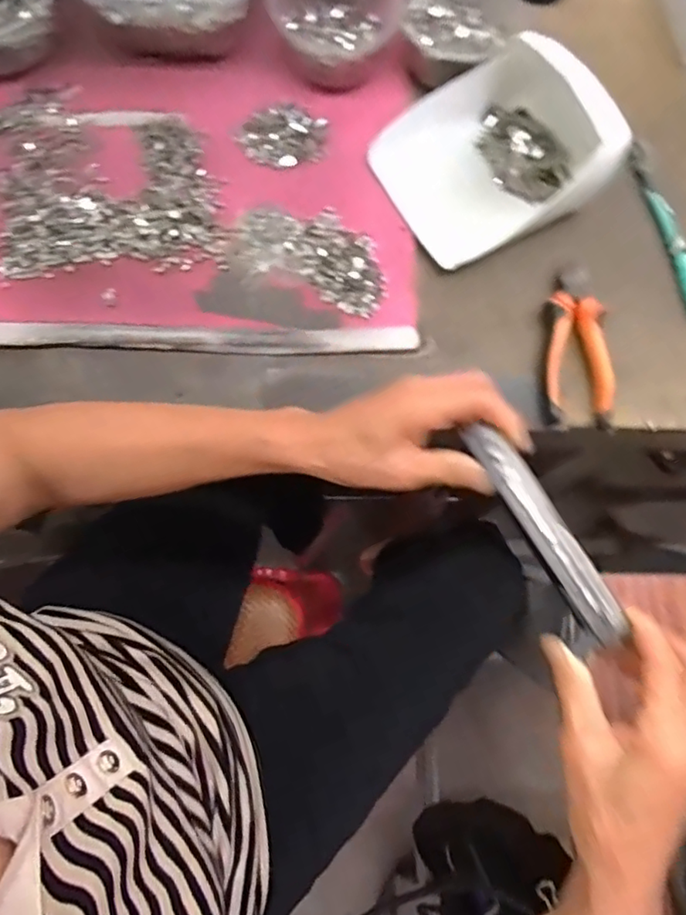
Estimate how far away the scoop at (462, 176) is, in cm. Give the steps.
Edges: (403, 219), (602, 84)
Actual size across the view: about 20.5 cm
Size in pixels = sqrt((602 - 403)^2 + (219 - 84)^2) = 240 px
Focal length: about 590 px
Distance = focal length * actual size / size in pixels = 590 * 20.5 / 240 = 50.4 cm
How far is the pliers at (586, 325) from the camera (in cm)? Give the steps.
Edges: (563, 269), (563, 426)
Actual size across the view: about 13.4 cm
Size in pixels = 426 - 269 = 157 px
Distance = focal length * actual size / size in pixels = 590 * 13.4 / 157 = 50.4 cm
